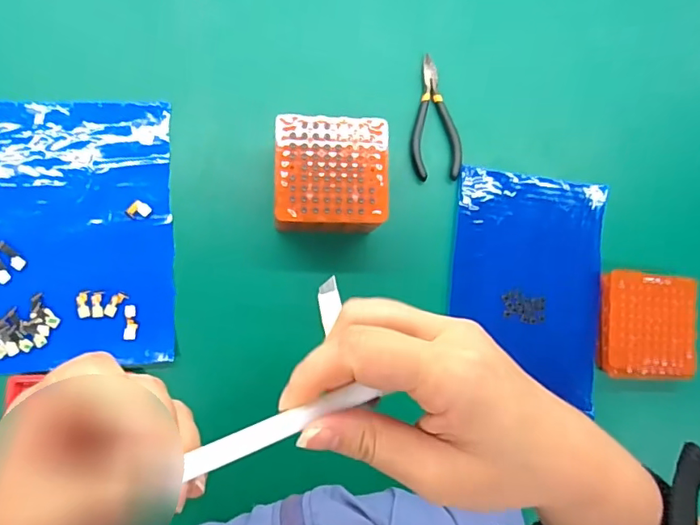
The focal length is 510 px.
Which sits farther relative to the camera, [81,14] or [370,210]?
[81,14]

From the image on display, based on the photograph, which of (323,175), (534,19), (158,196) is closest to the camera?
(323,175)

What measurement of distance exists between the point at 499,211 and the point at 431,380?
34.8cm

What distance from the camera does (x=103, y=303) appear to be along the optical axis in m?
0.434

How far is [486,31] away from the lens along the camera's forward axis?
1.648 ft

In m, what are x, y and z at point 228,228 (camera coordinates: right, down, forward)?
(-0.107, -0.030, 0.453)

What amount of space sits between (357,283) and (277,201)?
11.4 centimetres

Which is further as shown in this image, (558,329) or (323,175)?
(558,329)

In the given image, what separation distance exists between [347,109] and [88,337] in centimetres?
30.0

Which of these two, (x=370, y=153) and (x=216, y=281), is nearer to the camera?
(x=370, y=153)

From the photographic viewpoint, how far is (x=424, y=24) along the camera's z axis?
497 millimetres

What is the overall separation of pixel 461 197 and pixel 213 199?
0.740ft

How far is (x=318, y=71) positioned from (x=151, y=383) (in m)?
0.353

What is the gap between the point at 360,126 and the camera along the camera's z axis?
0.410 meters

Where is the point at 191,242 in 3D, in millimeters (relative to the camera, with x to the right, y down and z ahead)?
(-138, -17, 448)

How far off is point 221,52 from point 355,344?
1.216ft

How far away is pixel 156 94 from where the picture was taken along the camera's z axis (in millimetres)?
456

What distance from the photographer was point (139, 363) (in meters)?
0.429

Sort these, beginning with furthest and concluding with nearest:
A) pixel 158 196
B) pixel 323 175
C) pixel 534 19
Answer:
pixel 534 19 > pixel 158 196 > pixel 323 175

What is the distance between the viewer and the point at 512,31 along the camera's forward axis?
500 millimetres

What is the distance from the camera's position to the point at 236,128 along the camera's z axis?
45.4cm

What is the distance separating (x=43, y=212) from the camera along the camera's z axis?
0.436 m

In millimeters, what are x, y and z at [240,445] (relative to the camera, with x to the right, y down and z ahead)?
(-39, 64, 181)
